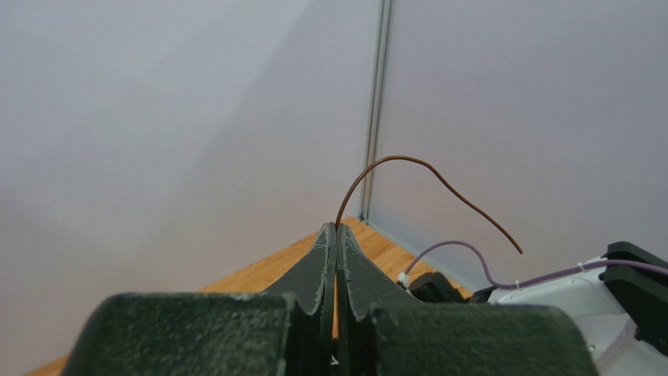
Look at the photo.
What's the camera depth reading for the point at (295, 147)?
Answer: 0.91 m
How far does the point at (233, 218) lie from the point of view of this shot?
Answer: 0.87 m
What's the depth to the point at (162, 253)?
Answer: 0.77 m
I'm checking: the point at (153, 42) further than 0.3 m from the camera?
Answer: yep
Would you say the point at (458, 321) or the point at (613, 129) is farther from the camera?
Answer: the point at (613, 129)
